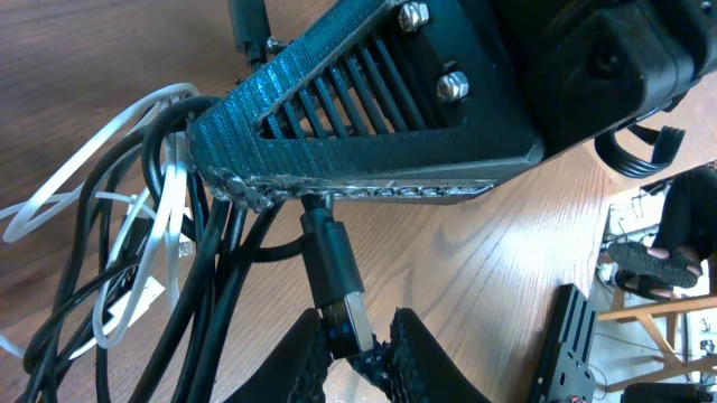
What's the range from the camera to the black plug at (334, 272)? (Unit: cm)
About 8.6 cm from the camera.
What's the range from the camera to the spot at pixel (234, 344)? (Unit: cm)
About 27.9 cm from the camera.
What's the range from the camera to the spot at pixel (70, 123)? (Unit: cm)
About 27.2 cm from the camera.
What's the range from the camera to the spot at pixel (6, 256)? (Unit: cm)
About 22.7 cm from the camera.
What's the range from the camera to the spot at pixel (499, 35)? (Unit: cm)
About 8.7 cm from the camera.
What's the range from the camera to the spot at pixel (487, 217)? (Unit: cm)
About 49.7 cm from the camera.
